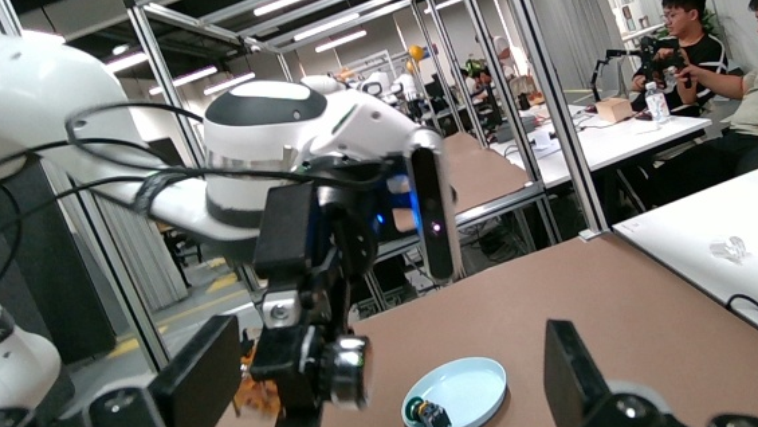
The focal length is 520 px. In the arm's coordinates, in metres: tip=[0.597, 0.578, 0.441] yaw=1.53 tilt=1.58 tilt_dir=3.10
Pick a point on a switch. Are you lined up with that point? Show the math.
Switch: at (345, 369)
Where the gripper would land if it went straight down: below the image
Error right in the image ≈ -0.075 m
Error up in the image ≈ 0.150 m
Image right, in the arm's axes = (cos(yaw), sin(yaw)) = (cos(1.53), sin(1.53)) = (0.041, 0.999)
Image up, in the arm's axes = (-sin(yaw), cos(yaw)) = (-0.999, 0.041)
Move = error right × image right + error up × image up = -0.075 × (0.041, 0.999) + 0.150 × (-0.999, 0.041) = (-0.153, -0.069) m
New position = tip + move = (0.597, 0.578) + (-0.153, -0.069) = (0.444, 0.509) m
Length of the move = √((-0.153)² + (-0.069)²) = 0.168 m
Lined up (within 0.02 m)? 0.168 ≥ 0.02, so no
